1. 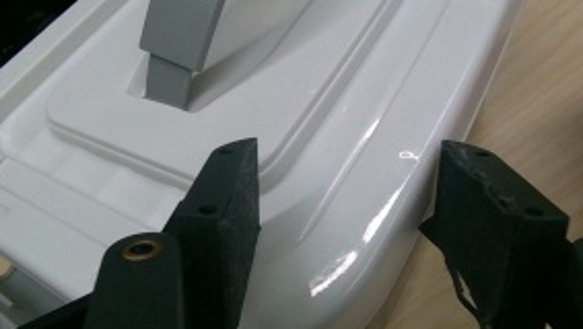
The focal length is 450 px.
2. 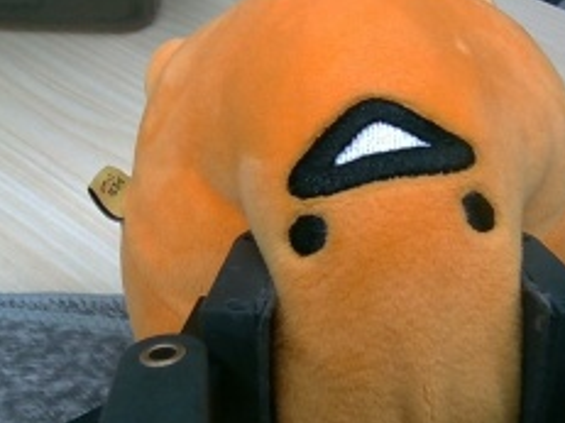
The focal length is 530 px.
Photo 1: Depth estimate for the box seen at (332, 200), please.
4.1 inches.
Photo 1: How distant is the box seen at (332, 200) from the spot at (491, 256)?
1.5 inches.
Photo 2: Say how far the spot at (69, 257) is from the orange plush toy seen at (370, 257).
8.0 inches.
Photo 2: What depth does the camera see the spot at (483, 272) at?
2.8 inches.
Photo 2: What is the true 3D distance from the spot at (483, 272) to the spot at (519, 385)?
0.7 inches.
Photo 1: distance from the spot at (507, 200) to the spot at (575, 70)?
9.8 inches.
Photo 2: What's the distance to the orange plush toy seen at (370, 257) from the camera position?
2.8 inches.
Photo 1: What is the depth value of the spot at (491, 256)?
3.0 inches.
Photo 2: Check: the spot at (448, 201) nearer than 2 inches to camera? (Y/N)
N.
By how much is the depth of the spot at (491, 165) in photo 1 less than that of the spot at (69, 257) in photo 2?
6.2 inches.
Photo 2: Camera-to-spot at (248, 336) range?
2.8 inches.
